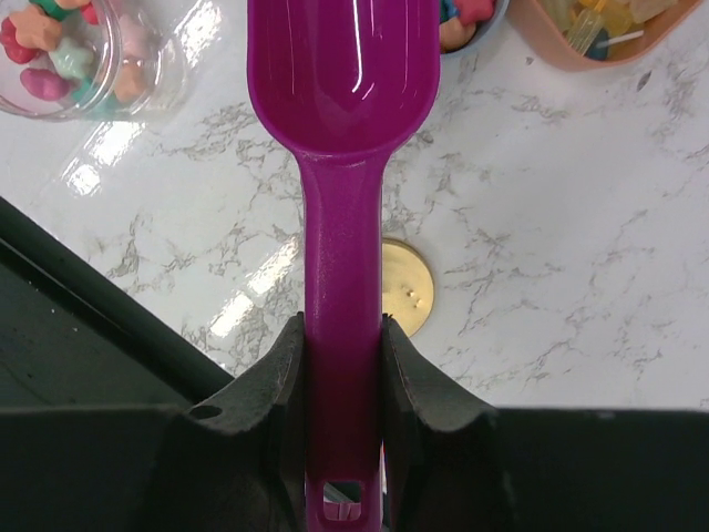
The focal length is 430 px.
The estimated depth of the magenta scoop near (342, 100) from the camera is 12.6 centimetres.
The spot at (454, 28) and the magenta scoop near (342, 100) are 16.3 centimetres apart.
Between the spot at (212, 78) and the spot at (504, 269), the lens is nearest to the spot at (212, 78).
Comparing the spot at (515, 176) with the spot at (494, 370), the nearer to the camera is the spot at (515, 176).
As for the spot at (120, 164) and the spot at (454, 28), the farther away is the spot at (120, 164).
The camera sees the spot at (284, 224) at a depth of 30.5 centimetres.
